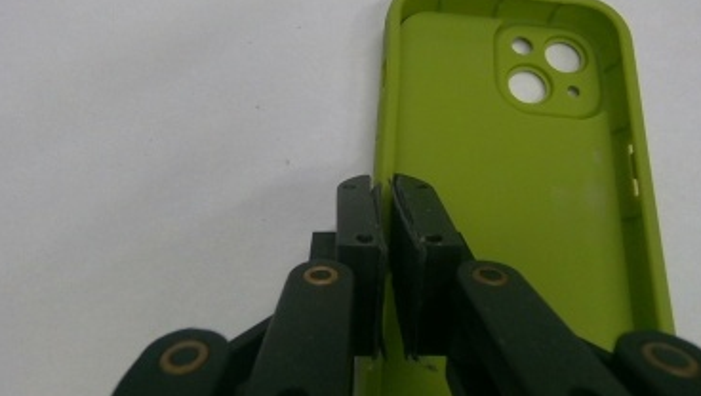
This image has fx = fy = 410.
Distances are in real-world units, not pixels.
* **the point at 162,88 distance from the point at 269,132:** 1.5 inches
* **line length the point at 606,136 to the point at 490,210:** 1.6 inches
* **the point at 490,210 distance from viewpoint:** 4.3 inches
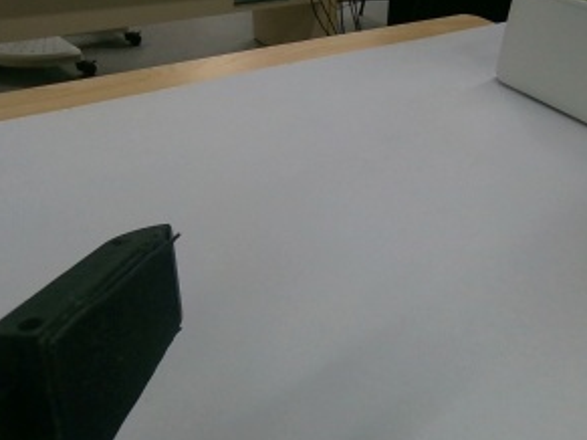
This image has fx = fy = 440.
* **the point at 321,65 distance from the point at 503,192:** 9.3 inches
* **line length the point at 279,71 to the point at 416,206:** 8.7 inches
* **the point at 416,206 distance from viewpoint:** 10.9 inches
